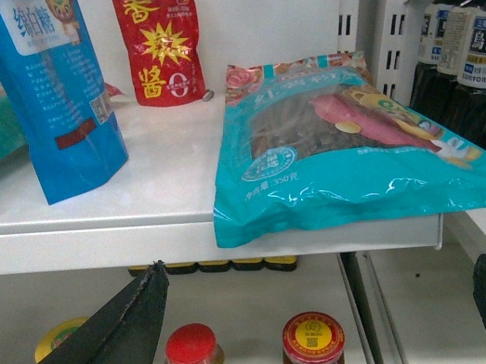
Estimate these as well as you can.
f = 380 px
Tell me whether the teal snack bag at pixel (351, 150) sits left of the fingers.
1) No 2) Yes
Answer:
1
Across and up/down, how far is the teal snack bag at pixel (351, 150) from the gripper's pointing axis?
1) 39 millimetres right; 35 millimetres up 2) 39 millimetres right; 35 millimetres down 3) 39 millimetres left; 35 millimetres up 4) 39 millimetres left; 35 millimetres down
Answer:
2
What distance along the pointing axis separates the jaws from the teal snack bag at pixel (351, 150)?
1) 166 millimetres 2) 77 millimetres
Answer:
1
